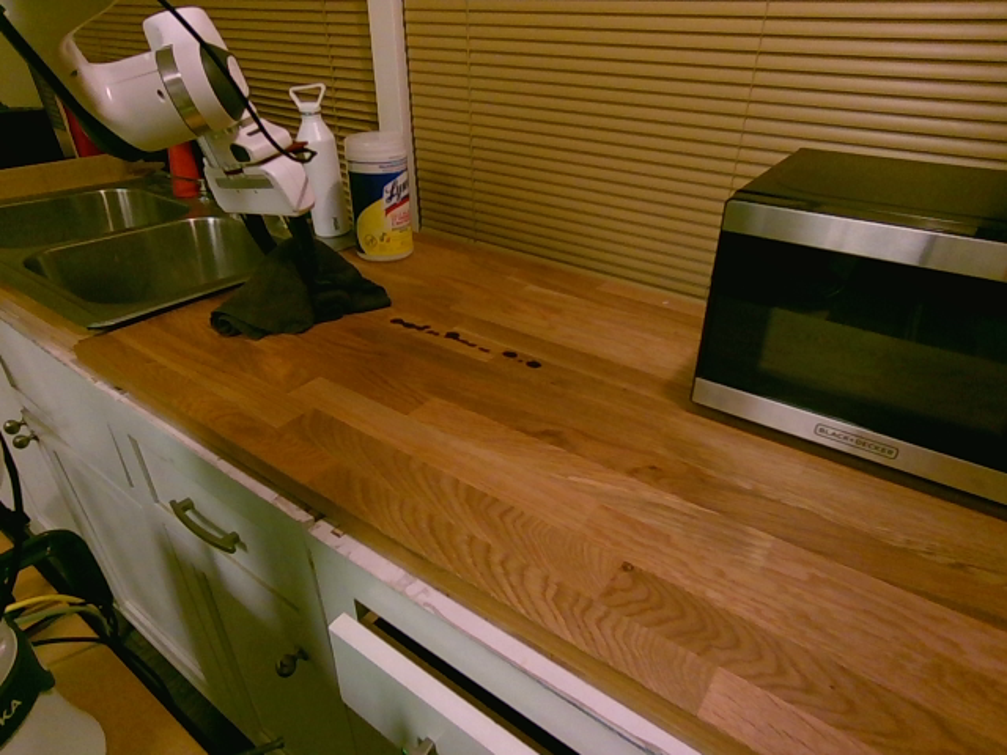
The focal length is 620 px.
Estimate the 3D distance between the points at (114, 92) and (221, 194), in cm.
24.3
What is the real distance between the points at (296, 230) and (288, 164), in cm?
9.6
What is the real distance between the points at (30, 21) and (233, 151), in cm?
27.4
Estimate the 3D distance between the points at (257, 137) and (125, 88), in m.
0.152
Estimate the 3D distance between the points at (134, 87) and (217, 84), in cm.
8.4
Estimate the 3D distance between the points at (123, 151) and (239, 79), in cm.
15.5
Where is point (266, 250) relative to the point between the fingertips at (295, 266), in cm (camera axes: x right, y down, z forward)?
-4.3, -2.4, 0.2
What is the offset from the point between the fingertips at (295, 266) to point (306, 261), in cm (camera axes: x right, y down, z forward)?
3.1, 0.1, -4.4
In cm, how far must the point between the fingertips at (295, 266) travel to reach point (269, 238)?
5.8
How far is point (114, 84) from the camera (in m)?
0.667
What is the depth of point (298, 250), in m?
0.889
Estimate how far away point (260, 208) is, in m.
0.864
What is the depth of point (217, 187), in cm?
90.1
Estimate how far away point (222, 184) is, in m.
0.893
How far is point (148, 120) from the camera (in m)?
0.684
